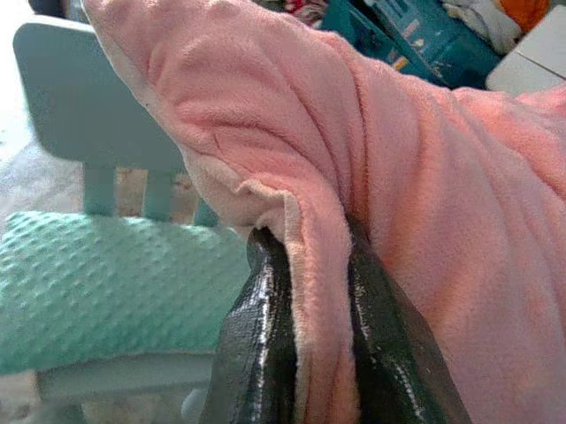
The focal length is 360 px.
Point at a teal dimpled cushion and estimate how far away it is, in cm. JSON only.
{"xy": [95, 287], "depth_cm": 44.4}
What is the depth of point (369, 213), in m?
0.097
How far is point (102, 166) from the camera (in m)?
0.495
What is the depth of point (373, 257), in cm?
7.2
